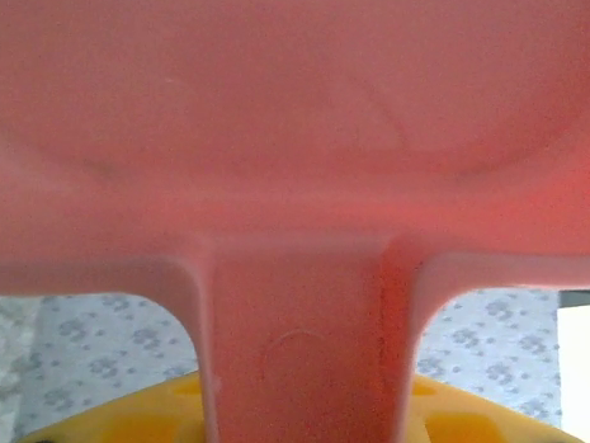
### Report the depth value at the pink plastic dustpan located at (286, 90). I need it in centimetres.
It's 8.3 centimetres away.

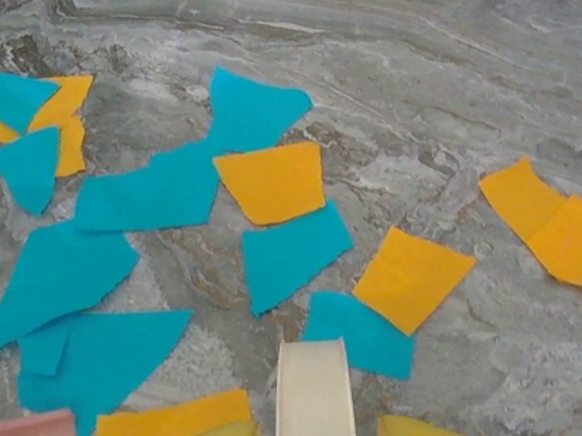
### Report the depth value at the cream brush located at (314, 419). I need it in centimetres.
It's 8.9 centimetres away.

